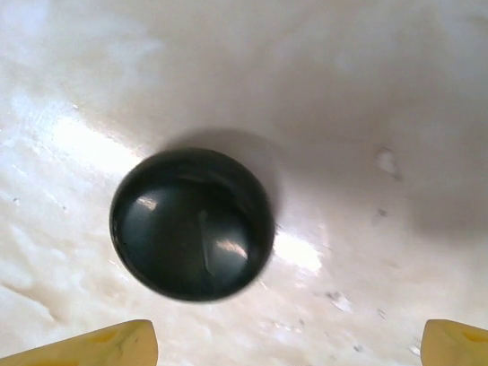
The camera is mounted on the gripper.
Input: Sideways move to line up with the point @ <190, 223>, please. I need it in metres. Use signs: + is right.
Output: -0.027
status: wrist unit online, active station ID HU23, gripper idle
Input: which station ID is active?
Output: The active station ID is HU23.
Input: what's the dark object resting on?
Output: a pale marbled surface
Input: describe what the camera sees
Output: A glossy black rounded object sits on a shiny cream marbled surface, with two yellowish gripper tips at the bottom corners.
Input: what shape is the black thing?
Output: It looks round from this view.
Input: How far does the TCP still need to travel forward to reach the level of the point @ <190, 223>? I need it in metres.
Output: 0.017
